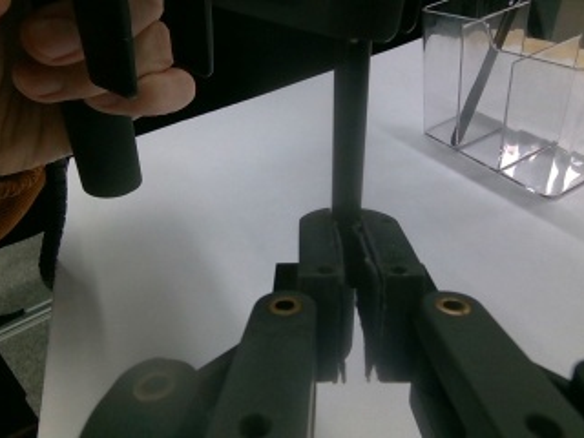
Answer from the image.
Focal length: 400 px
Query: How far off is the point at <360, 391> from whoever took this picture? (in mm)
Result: The point at <360, 391> sits about 180 mm away.
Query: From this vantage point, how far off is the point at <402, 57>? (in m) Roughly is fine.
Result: 0.49 m, roughly.
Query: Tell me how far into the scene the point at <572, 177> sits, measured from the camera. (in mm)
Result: The camera is 243 mm from the point at <572, 177>.
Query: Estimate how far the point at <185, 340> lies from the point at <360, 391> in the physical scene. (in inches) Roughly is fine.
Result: They're about 4 in apart.
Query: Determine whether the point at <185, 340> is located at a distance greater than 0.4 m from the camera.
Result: No.
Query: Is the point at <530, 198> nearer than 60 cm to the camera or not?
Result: Yes.
